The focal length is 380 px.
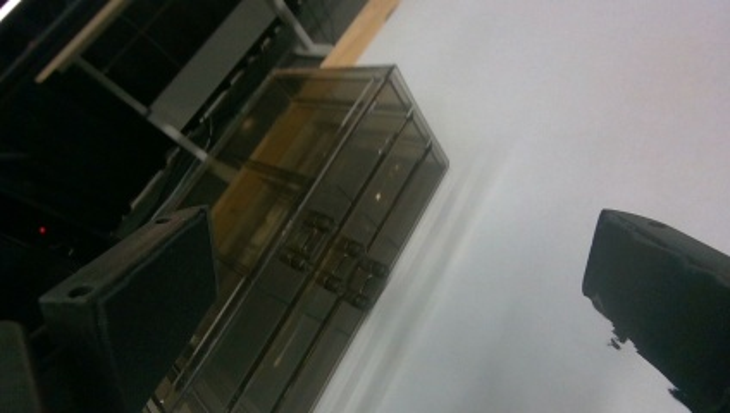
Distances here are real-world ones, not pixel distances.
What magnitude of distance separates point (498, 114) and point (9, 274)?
1406mm

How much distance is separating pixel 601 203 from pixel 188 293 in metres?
0.24

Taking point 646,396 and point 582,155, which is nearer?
point 646,396

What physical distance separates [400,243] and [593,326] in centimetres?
12.9

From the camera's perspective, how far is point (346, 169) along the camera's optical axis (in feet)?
0.73

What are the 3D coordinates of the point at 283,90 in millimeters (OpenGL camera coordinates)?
(-68, 97, -311)

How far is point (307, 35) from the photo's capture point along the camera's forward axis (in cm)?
164.7

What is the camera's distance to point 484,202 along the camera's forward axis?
268 millimetres

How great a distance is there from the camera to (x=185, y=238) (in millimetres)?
75

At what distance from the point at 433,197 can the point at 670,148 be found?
0.15 m

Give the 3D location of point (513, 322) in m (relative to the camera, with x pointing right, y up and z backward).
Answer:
(0.087, -0.068, -0.218)

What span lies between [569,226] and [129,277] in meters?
0.24

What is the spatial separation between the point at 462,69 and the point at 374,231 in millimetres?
196

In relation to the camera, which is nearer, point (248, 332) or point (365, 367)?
point (248, 332)

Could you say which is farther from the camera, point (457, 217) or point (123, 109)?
point (123, 109)

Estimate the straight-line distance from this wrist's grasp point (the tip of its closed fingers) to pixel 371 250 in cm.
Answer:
14.3

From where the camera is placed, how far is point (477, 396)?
0.21m

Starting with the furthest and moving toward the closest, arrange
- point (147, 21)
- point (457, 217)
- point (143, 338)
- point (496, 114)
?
1. point (147, 21)
2. point (496, 114)
3. point (457, 217)
4. point (143, 338)

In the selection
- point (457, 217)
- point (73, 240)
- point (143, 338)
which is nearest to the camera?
point (143, 338)

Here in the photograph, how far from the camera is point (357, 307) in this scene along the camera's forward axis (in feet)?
0.84

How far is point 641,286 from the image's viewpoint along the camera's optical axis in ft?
0.24

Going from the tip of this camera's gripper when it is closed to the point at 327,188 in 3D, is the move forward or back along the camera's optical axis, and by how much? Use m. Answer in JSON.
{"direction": "forward", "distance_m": 0.102}

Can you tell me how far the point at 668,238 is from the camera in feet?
0.23

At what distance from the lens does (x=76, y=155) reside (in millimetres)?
1366

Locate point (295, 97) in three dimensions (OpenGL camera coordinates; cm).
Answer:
(-5.8, 9.2, -31.3)

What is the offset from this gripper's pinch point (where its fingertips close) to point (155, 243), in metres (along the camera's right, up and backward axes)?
(-0.048, 0.001, 0.045)

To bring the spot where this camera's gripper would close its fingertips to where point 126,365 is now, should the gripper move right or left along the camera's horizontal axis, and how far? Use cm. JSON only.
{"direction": "left", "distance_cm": 4.8}
